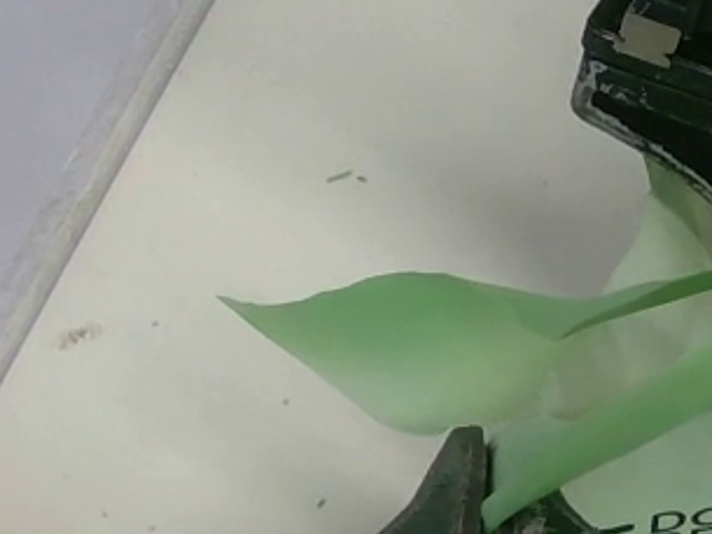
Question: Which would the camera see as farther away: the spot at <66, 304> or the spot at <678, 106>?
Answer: The spot at <66, 304>, by depth.

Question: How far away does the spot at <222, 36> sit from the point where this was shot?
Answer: Roughly 55.5 cm from the viewpoint.

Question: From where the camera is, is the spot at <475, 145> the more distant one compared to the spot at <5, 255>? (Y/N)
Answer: N

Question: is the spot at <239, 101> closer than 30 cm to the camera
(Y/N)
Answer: N

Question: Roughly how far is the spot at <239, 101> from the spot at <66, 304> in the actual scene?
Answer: roughly 15.9 cm

